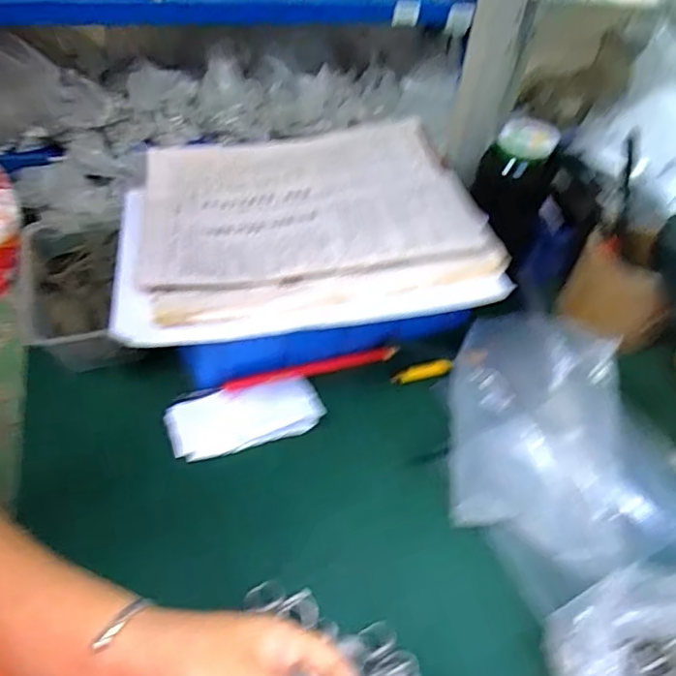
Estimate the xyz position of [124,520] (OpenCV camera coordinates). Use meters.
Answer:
(-0.152, 0.130, 0.401)

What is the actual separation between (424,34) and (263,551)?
1.718m

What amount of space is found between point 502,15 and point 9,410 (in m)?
1.314

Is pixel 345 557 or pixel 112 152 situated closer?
pixel 345 557

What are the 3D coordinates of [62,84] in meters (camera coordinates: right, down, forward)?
(-0.890, -0.818, 1.822)

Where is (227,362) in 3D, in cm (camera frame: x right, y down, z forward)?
(-9.4, 2.1, 47.7)

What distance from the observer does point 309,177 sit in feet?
1.656

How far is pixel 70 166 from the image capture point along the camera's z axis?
1.835 m

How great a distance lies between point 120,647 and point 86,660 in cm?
1.8

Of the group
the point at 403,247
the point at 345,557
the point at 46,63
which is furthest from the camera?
the point at 46,63

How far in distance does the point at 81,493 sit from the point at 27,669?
15.8 centimetres

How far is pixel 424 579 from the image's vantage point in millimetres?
389

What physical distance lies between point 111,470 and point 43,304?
15.8 cm

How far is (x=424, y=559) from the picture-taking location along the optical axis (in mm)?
399

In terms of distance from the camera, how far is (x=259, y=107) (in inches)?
74.74

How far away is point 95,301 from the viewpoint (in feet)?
1.568

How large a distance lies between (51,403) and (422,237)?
1.084 ft

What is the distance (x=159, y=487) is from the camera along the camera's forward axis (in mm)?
423

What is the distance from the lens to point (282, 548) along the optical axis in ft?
1.294

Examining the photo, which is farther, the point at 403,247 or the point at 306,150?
the point at 306,150

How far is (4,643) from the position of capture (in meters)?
0.266

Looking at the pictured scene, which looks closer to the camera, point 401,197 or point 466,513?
point 466,513

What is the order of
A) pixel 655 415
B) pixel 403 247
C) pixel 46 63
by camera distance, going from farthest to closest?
pixel 46 63 > pixel 655 415 > pixel 403 247
